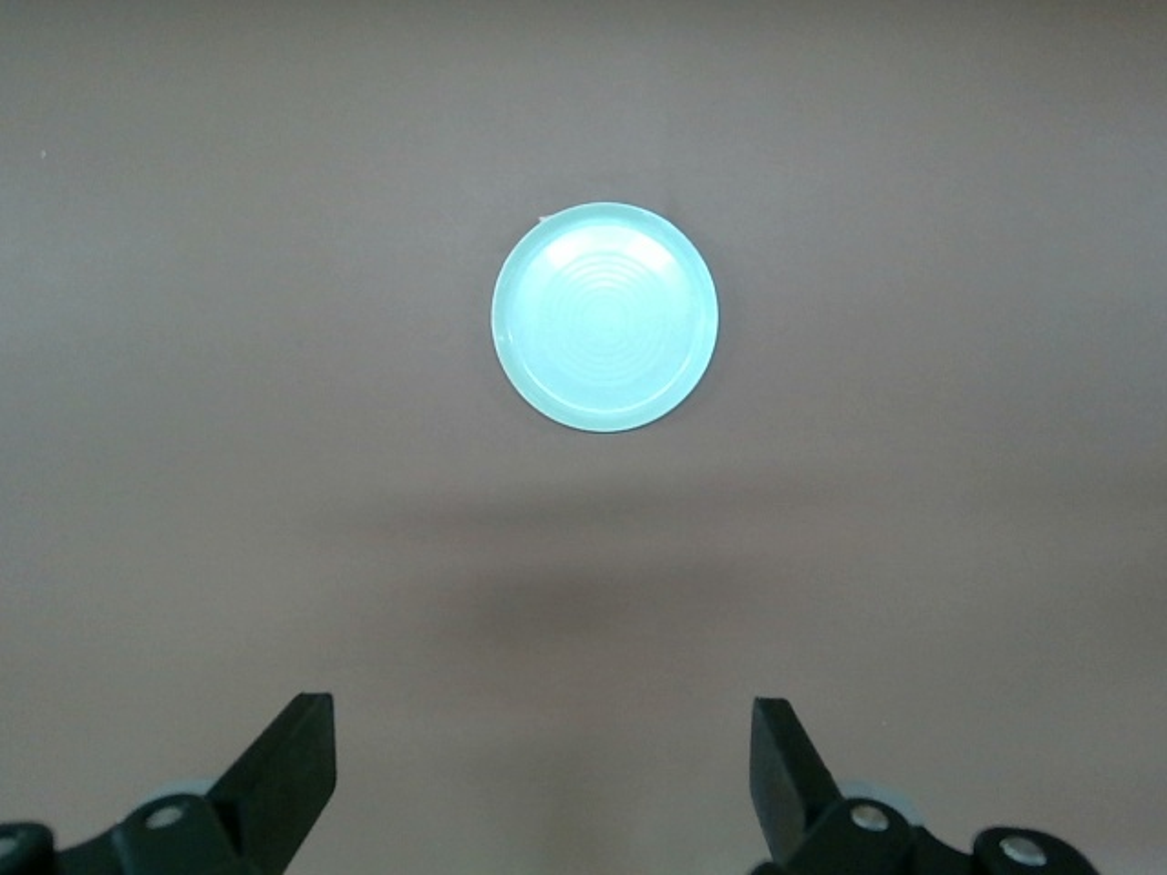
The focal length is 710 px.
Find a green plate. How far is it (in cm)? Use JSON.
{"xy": [606, 314], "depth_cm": 58.9}
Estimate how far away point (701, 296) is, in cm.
58.0
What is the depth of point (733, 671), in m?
0.631
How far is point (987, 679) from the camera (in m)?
0.629
